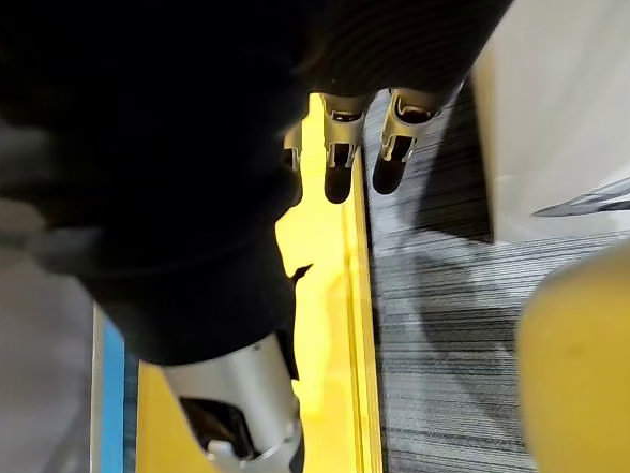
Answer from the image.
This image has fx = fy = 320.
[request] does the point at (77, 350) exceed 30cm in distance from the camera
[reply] yes
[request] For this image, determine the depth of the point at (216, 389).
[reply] approx. 6.5cm
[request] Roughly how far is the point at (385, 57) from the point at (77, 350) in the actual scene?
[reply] approx. 89.1cm
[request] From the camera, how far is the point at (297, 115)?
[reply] approx. 6.2cm
